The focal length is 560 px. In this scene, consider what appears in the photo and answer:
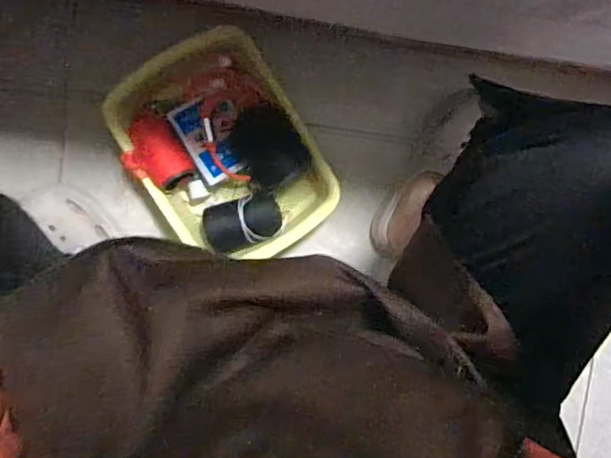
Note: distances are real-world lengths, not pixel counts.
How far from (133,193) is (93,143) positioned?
0.10 m

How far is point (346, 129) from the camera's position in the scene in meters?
0.79

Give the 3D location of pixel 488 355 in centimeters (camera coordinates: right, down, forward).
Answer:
(13.9, 9.6, 41.7)

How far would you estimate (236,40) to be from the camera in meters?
0.74

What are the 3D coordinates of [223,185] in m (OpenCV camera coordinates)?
(-0.115, -0.061, 0.797)

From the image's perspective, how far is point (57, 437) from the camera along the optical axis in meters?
0.39

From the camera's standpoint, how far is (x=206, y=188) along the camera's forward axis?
770 millimetres

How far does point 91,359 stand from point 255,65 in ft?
1.51

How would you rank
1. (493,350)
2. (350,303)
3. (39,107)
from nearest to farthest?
(493,350)
(350,303)
(39,107)

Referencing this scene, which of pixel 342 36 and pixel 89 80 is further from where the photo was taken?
pixel 89 80

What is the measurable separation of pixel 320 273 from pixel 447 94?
38.4cm

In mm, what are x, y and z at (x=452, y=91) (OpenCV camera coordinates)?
(194, -181, 720)

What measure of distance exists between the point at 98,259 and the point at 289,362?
0.586 ft

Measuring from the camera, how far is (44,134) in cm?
80.7

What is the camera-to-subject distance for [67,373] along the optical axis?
1.362ft

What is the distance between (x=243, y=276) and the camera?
45.1 cm

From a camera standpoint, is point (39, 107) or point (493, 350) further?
point (39, 107)

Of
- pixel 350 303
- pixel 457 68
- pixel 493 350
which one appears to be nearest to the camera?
pixel 493 350

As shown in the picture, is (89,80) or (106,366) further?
(89,80)

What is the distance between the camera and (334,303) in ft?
1.51

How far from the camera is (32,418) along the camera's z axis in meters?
0.38

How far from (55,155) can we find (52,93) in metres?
0.09

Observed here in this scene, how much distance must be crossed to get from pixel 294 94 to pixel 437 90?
7.77 inches
